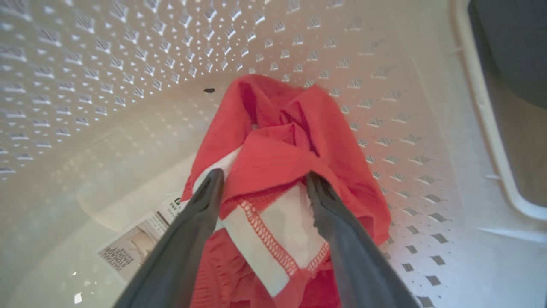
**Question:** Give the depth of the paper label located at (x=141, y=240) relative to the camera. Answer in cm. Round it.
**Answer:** 15 cm.

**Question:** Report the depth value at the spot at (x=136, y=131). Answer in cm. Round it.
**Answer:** 14 cm.

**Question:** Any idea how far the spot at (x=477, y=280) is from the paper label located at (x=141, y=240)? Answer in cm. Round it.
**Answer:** 21 cm.

